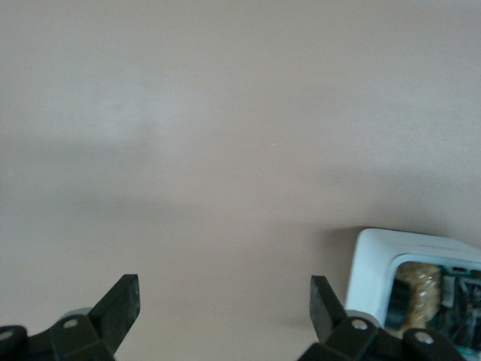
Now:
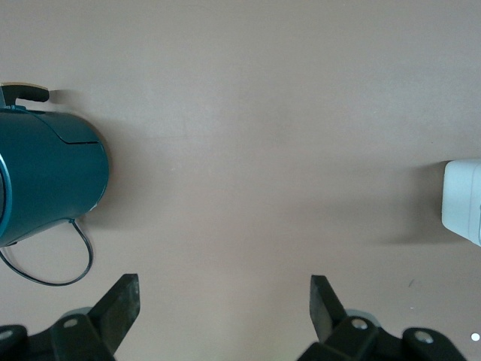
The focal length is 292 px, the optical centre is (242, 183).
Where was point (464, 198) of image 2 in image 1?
[365, 290]
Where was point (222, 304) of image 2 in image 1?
out of view
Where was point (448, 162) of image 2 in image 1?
[363, 228]
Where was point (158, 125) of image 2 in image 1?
out of view
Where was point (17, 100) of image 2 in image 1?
out of view
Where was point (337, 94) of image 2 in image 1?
[225, 111]
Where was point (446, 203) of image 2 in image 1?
[349, 286]
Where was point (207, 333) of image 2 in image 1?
out of view
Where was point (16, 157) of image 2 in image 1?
out of view
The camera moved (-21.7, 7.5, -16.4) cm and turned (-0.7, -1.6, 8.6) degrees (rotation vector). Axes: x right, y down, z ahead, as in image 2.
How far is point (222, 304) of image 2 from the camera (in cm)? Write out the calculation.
In image 1: out of view, so can't triangulate
Estimated depth ≈ 66.1 cm
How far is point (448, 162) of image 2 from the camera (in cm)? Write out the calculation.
In image 1: (363, 228)
Lens distortion: small
Without the rotation = (363, 228) rotated by (0.7, 1.6, -8.6) degrees = (378, 205)
Disparity in x = 378 - 448 = -70 px
Pixels from centre = 378 - 242 = 136 px
Depth = (focal length × move right - pixels from centre × move ahead) / disparity = (292 × (-21.7) - 136 × (-16.4)) / (-70) = (-6336.4 - (-2230.4)) / (-70) = -4106 / (-70) = 58.7 cm
